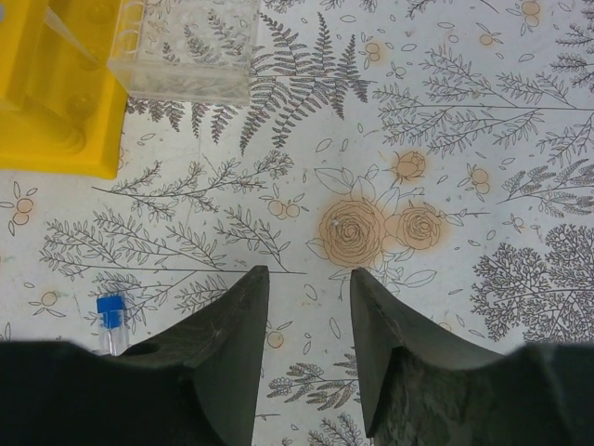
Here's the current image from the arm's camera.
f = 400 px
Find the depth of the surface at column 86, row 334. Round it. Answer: It's roughly 23 centimeters from the lens.
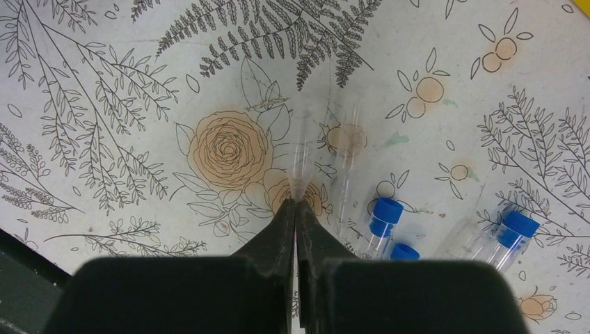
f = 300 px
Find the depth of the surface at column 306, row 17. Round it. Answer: It's roughly 13 centimeters from the lens.
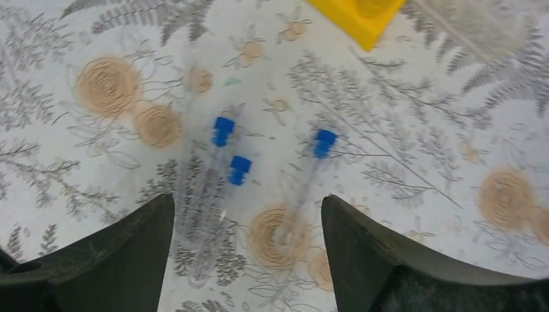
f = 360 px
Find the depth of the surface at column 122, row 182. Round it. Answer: It's roughly 22 centimeters from the lens.
